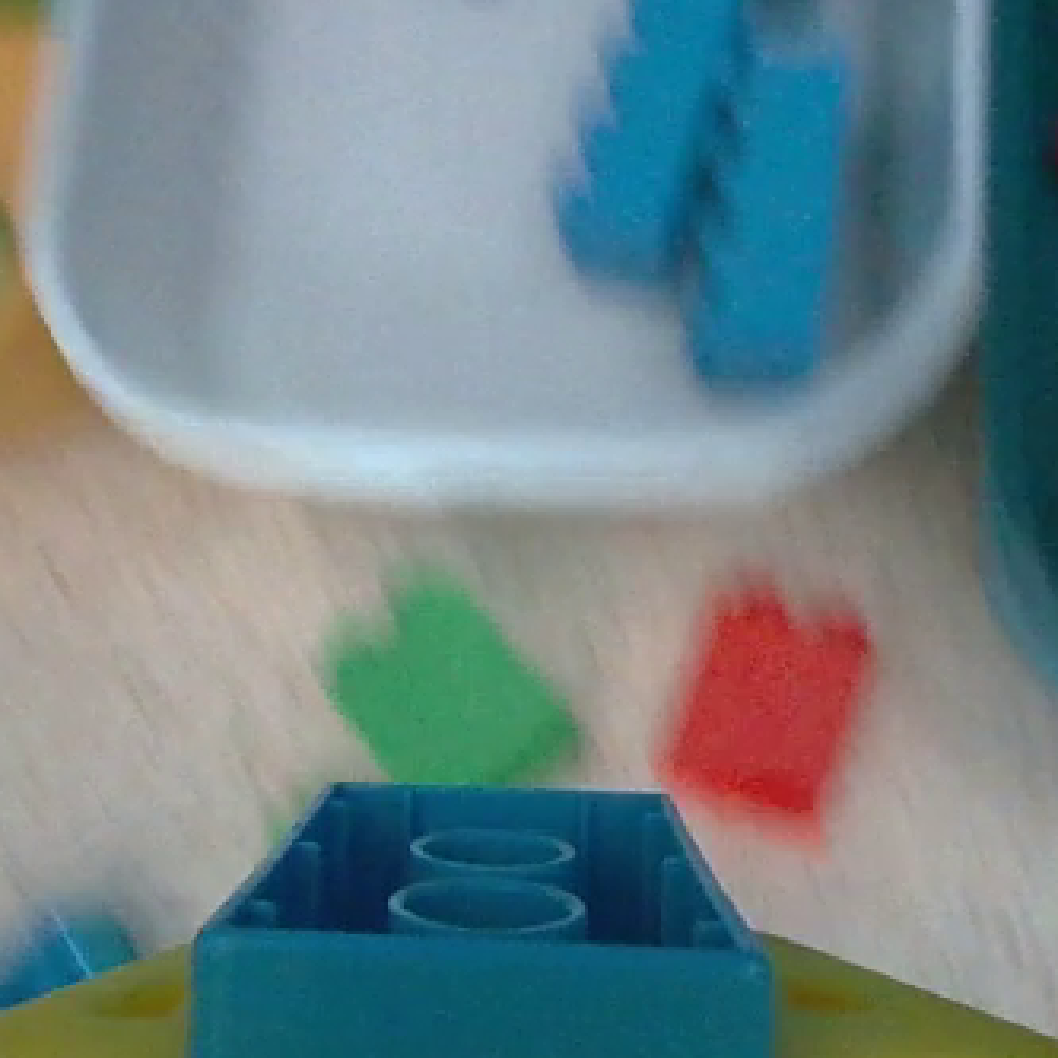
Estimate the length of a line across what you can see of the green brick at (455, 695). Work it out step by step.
Actual size ≈ 3.2 cm
Opposite edges: (378, 763), (512, 646)
Apparent size = √((512 - 378)² + (763 - 646)²) = 178 px
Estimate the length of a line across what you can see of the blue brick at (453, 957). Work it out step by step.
Actual size ≈ 3.0 cm
Opposite edges: (193, 947), (768, 970)
Apparent size = √((768 - 193)² + (970 - 947)²) = 575 px
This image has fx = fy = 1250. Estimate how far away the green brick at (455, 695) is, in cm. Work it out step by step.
Depth = focal length × actual size / apparent size = 1250 × 3.2 / 178 = 22.5 cm
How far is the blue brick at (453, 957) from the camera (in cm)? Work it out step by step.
Depth = focal length × actual size / apparent size = 1250 × 3.0 / 575 = 6.5 cm
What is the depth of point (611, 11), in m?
0.279
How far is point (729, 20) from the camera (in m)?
0.240
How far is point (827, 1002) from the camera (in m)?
0.078
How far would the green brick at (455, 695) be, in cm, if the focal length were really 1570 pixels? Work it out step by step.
Depth = focal length × actual size / apparent size = 1570 × 3.2 / 178 = 28.2 cm
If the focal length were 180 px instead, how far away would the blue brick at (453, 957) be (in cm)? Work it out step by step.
Depth = focal length × actual size / apparent size = 180 × 3.0 / 575 = 0.9 cm
